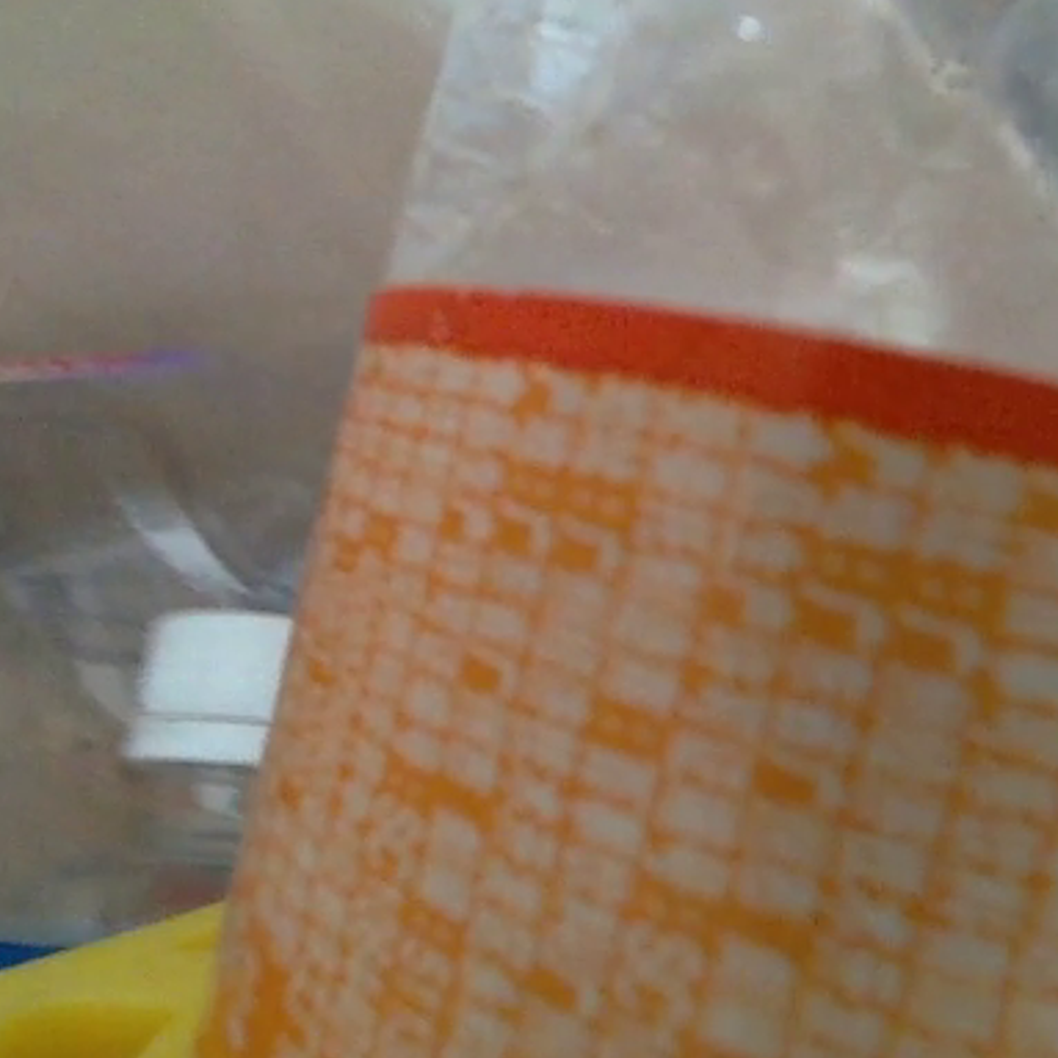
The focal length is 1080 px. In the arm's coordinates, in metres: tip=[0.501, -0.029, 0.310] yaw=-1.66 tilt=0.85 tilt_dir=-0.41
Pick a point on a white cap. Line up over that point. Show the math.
White cap: at (211, 694)
Where the gripper would land: (667, 924)
Error right in the image ≈ -0.043 m
Error up in the image ≈ 0.028 m
Image right, in the arm's axes = (cos(yaw), sin(yaw)) = (cos(-1.66), sin(-1.66)) = (-0.089, -0.996)
Image up, in the arm's axes = (-sin(yaw), cos(yaw)) = (0.996, -0.089)
Move = error right * image right + error up * image up = -0.043 * (-0.089, -0.996) + 0.028 * (0.996, -0.089) = (0.032, 0.040) m
New position = tip + move = (0.501, -0.029) + (0.032, 0.040) = (0.533, 0.011) m
Distance to move = sqrt(0.032^2 + 0.040^2) = 0.051 m
Lined up to begin with (within 0.02 m)? 0.051 >= 0.02, so no
